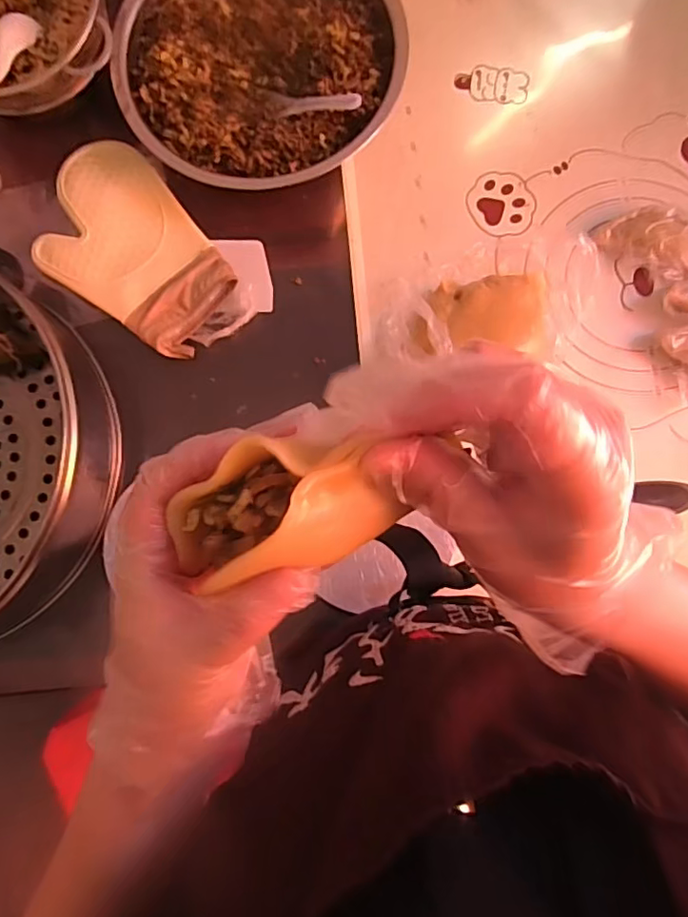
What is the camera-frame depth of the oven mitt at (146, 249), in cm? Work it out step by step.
Edges: (57, 172), (233, 293)
Actual size across the line of sight ≈ 26.6 cm
Size in pixels = √((233 − 57)² + (293 − 172)²) = 214 px
Focal length ≈ 560 px
Depth = focal length × actual size / size in pixels = 560 × 26.6 / 214 = 69.6 cm
